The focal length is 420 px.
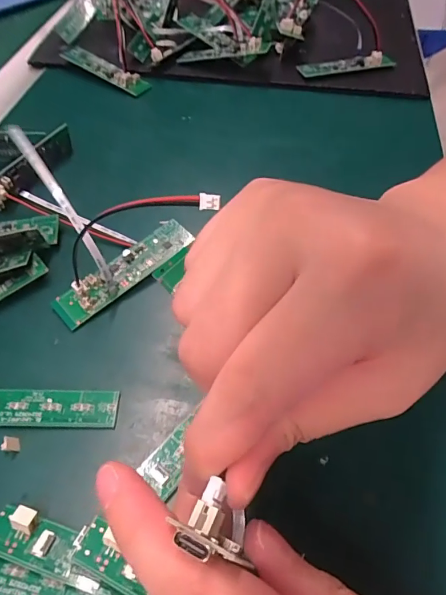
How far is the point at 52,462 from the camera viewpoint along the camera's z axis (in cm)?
19.1

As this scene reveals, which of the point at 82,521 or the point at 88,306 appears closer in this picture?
the point at 82,521

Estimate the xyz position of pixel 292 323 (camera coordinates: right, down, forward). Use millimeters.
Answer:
(16, 6, 99)

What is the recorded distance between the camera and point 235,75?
378mm

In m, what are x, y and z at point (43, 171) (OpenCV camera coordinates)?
(-0.091, -0.064, 0.214)

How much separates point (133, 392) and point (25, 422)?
5.0cm

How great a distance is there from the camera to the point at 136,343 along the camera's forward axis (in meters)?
0.23

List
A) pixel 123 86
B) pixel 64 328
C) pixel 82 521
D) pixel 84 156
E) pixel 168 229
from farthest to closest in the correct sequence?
pixel 123 86
pixel 84 156
pixel 168 229
pixel 64 328
pixel 82 521

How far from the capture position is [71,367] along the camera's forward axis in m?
0.21

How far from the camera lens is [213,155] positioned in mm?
322

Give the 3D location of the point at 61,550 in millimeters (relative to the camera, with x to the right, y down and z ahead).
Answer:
(-62, 98, 167)

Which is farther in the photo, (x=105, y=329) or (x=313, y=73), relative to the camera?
(x=313, y=73)

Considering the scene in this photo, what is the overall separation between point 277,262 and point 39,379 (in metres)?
0.16

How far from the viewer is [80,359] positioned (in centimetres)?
21.8

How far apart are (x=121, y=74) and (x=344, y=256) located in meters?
0.34

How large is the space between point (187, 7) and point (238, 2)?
0.06 meters

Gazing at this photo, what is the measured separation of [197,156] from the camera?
323 mm

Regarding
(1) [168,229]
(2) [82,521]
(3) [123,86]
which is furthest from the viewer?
(3) [123,86]

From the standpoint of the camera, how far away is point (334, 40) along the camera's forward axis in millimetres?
434

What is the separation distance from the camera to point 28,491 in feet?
0.60

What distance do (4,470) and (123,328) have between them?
0.08 meters

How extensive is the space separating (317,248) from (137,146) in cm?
26.9
